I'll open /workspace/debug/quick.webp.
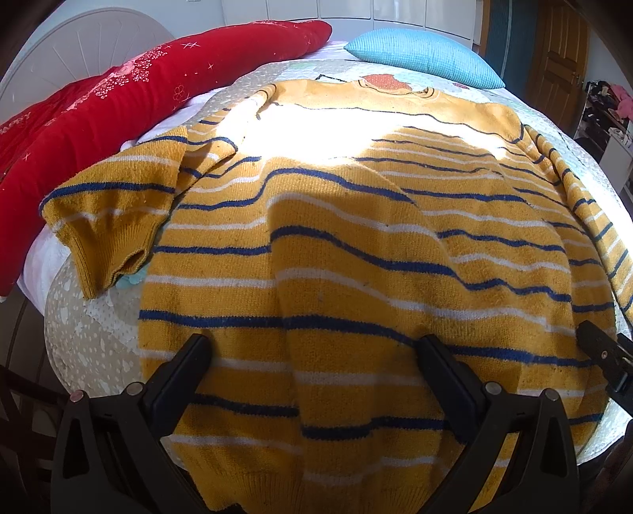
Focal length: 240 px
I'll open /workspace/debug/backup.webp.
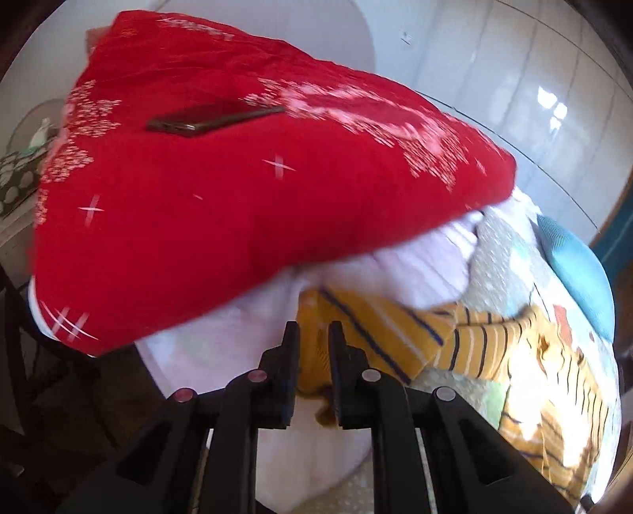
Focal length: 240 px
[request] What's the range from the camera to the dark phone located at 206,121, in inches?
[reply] 6.6 in.
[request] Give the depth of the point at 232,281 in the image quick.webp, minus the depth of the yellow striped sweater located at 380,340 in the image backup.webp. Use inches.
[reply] -2.6 in.
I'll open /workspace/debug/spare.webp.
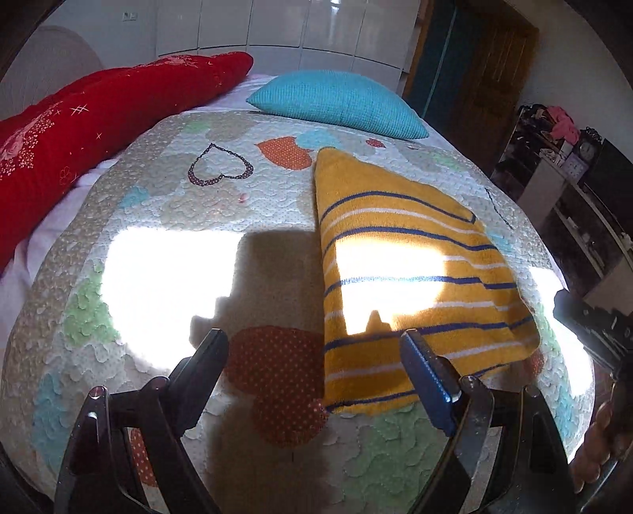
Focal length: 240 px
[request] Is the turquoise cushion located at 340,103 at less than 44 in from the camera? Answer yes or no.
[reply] Yes.
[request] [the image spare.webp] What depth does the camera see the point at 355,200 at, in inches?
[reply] 8.2 in.
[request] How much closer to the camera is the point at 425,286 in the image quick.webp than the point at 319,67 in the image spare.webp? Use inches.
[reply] 54.1 in.
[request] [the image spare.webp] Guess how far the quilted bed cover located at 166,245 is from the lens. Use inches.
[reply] 8.7 in.
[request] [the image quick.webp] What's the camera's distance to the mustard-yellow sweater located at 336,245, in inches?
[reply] 4.2 in.
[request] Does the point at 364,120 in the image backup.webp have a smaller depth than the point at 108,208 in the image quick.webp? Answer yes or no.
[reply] No.
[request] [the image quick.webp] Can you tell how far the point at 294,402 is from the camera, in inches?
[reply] 3.5 in.
